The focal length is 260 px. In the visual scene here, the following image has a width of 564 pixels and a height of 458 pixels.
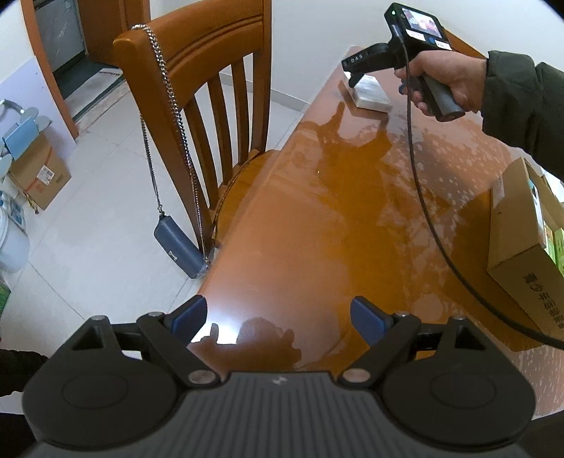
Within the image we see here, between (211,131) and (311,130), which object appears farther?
(211,131)

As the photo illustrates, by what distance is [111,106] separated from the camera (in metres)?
1.309

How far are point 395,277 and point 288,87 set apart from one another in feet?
4.758

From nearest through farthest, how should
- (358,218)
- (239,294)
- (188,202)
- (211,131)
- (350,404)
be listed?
(350,404) → (239,294) → (358,218) → (188,202) → (211,131)

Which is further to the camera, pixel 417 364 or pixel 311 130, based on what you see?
pixel 311 130

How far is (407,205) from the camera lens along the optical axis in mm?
326

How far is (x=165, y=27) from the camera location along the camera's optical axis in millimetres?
238

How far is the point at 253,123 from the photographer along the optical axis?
26.81 inches

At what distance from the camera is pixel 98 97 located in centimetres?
130.4

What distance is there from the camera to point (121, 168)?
3.724ft

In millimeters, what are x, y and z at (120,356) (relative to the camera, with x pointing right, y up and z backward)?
(-48, -36, -62)

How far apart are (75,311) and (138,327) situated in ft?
3.683

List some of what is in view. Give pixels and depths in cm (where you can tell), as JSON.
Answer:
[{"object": "cardboard box", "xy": [518, 247]}, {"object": "wooden chair", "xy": [197, 70], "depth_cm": 35.3}, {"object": "blue pouch", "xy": [180, 248], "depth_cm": 67.4}]

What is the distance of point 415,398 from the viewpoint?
48 mm

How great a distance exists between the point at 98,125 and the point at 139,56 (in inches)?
58.09

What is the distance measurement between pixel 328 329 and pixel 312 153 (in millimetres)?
220

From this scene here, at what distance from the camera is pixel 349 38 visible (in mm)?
976

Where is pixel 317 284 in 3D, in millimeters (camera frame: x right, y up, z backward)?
(37, -47, -257)
